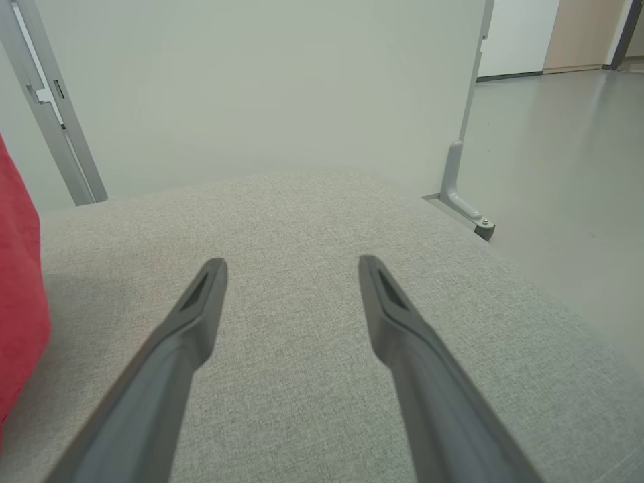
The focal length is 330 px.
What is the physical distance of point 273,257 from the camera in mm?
308

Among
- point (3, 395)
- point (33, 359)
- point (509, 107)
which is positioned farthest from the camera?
point (509, 107)

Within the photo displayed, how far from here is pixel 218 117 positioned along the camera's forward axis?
28.57 inches

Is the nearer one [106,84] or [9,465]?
[9,465]

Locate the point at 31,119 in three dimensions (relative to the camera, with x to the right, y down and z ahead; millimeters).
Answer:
(-579, -246, 582)

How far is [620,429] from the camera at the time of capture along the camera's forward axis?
0.201 m

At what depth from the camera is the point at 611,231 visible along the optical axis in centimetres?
107.2

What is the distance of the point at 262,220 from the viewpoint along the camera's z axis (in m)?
0.367

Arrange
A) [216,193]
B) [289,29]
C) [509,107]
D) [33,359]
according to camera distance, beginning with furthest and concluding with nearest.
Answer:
[509,107] > [289,29] > [216,193] > [33,359]

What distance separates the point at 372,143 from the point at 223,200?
0.594 metres

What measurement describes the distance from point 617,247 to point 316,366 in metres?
1.143

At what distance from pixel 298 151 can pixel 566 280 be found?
74.5cm

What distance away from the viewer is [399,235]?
350 millimetres

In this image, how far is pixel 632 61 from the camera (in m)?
3.590

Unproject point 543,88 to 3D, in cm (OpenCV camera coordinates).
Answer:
(187.8, -130.0, 298.4)

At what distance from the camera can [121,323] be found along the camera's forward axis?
0.236m

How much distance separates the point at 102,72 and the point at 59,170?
0.232 m

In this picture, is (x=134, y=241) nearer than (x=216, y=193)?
Yes

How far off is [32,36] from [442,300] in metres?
0.797

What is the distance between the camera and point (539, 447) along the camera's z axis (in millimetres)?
190

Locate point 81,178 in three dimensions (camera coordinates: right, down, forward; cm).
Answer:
(-53.9, -14.2, 67.6)

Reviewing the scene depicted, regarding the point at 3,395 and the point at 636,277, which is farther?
the point at 636,277

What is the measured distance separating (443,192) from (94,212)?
37.84 inches
